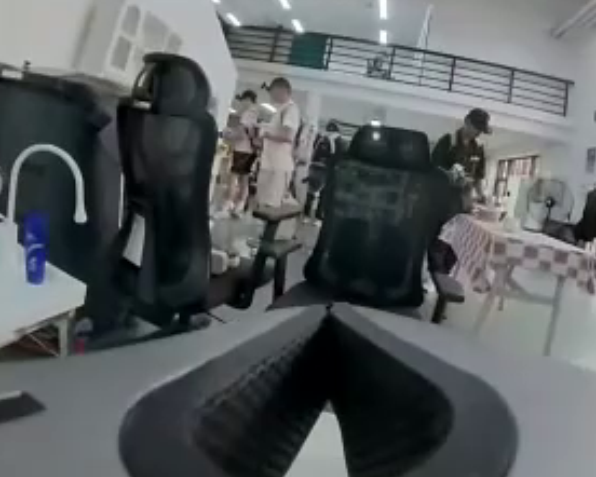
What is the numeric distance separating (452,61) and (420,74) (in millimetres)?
702

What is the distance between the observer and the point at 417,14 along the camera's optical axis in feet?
17.422

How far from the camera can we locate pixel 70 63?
200.8 centimetres

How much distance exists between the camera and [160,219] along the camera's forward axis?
3.482 feet

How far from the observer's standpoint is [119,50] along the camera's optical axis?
2118 millimetres

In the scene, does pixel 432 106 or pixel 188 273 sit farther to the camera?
pixel 432 106

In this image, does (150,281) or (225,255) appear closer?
(150,281)

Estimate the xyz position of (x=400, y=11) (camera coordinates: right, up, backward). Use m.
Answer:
(2.115, 4.616, -5.399)

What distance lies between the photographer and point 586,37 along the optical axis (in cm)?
392.7

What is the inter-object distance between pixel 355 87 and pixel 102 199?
5.634 m

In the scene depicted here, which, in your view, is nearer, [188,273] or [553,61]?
[188,273]

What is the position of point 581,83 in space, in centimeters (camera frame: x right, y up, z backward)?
(529.3, 255.4, -423.2)

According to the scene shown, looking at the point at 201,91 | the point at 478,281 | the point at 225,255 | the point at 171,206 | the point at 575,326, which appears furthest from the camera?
the point at 575,326

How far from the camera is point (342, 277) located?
1372 millimetres

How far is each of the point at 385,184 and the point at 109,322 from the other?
4.356ft

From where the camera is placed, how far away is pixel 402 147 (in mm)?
1275

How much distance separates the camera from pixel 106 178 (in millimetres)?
1223

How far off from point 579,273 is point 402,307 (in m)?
1.085

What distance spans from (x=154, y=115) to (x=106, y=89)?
13.19 inches

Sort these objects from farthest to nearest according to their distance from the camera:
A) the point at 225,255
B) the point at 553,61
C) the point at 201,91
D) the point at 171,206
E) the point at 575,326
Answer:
the point at 553,61 > the point at 575,326 > the point at 225,255 > the point at 171,206 > the point at 201,91

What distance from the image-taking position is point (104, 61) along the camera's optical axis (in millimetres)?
2025

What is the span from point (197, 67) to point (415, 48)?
6099 millimetres

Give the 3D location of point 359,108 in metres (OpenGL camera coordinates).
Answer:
(1.269, 2.647, -6.253)
